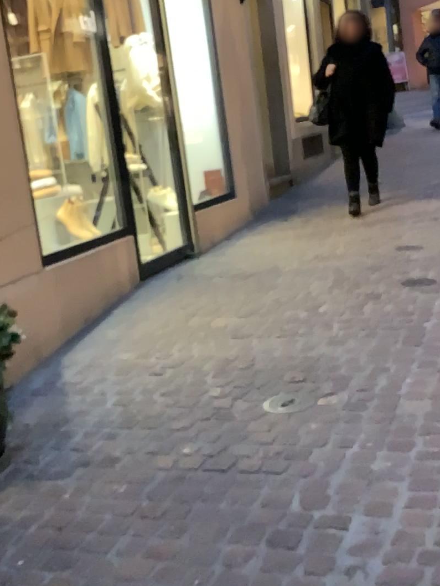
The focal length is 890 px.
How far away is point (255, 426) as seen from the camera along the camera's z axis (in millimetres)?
3386

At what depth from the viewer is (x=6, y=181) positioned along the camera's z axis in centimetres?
430

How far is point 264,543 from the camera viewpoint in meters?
2.57

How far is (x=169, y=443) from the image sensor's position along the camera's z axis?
10.9 feet

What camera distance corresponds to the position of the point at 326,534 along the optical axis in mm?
2574

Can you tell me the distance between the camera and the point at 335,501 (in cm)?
276

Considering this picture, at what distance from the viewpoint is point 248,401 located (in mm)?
3634

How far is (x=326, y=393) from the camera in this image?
3.61 m

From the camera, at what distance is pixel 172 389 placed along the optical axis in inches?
153
